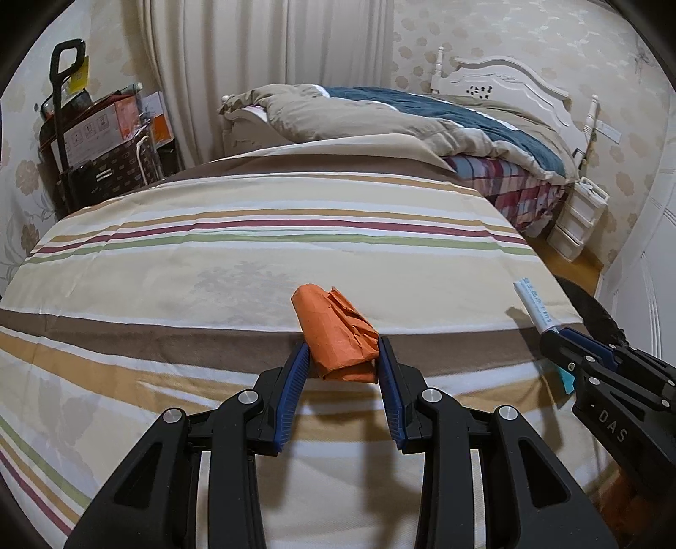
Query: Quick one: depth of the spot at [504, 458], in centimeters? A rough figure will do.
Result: Looks like 5 cm.
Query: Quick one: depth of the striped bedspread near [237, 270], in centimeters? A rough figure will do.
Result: Looks like 19 cm.
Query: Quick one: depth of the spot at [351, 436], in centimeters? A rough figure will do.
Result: Looks like 11 cm.
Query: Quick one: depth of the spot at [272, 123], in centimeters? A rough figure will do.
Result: Looks like 61 cm.
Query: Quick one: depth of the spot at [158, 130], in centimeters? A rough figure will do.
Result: Looks like 107 cm.
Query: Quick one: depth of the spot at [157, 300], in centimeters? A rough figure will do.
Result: Looks like 16 cm.
